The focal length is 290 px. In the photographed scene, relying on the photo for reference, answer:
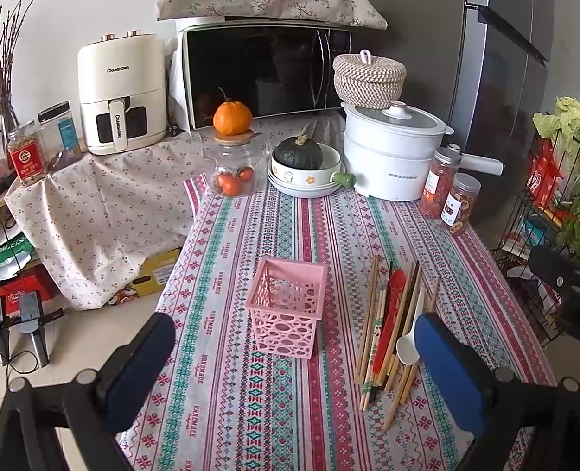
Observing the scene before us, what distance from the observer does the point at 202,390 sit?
29.1 cm

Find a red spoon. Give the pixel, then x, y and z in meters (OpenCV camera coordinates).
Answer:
(392, 309), at (0.146, 0.106, 0.378)

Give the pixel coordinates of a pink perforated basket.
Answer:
(289, 309)

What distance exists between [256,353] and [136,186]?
0.550 meters

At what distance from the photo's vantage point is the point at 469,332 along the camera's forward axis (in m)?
0.345

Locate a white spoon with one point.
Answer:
(411, 342)

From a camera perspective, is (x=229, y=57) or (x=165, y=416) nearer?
(x=165, y=416)

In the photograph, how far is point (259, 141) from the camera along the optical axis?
2.018ft

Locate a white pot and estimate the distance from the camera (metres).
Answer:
(392, 152), 0.518 metres

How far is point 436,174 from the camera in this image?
50.9 cm

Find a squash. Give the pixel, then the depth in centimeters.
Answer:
[304,166], 56.7 centimeters

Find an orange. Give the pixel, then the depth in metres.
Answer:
(232, 119), 0.530 metres

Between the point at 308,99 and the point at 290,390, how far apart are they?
70.3 cm

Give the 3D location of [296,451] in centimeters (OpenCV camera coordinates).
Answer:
(0.7, 22.8, 23.7)

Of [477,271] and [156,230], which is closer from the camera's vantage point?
[477,271]

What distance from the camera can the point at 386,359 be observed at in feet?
1.038

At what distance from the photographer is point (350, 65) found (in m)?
0.511

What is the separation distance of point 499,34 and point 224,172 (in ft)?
2.729

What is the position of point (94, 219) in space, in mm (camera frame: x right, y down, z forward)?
(-514, -41, 621)

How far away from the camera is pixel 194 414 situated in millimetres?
265

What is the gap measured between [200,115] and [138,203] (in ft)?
0.939

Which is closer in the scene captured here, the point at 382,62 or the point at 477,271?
the point at 477,271

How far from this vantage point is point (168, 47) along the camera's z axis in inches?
22.42
